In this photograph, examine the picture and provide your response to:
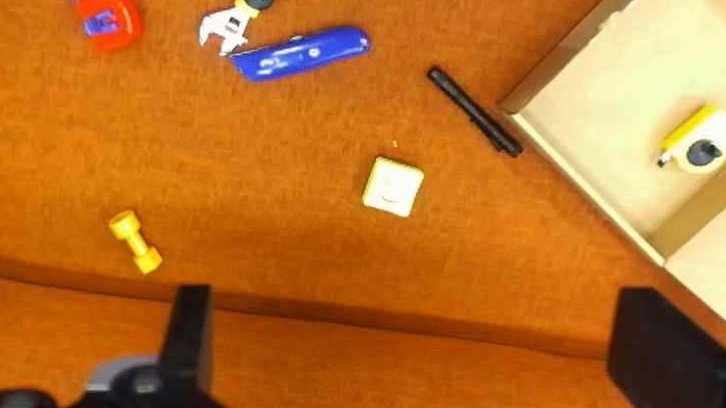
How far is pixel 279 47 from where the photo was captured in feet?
2.46

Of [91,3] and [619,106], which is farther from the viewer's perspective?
[619,106]

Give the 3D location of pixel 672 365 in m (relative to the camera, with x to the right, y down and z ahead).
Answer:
(0.057, 0.030, 0.143)

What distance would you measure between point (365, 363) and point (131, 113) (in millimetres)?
368

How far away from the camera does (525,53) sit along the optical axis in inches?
31.09

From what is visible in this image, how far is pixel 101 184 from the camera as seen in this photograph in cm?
79.2

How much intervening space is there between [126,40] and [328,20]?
20.6 cm

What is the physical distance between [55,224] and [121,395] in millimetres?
760

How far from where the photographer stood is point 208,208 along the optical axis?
811 millimetres

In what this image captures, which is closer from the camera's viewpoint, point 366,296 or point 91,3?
point 91,3

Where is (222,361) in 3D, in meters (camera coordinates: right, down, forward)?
(-0.147, 0.164, 0.750)

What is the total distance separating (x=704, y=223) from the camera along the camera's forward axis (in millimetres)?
813

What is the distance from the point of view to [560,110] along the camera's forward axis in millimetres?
807

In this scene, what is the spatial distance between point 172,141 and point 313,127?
0.503ft

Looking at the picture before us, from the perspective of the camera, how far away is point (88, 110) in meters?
0.77

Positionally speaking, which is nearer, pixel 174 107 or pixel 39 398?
pixel 39 398

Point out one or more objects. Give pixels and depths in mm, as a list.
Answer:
- yellow tape measure (704,139): 802 mm
- blue knife (300,54): 751 mm
- open cardboard box (651,60): 807 mm
- yellow box (393,186): 805 mm

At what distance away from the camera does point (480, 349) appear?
85.1 cm
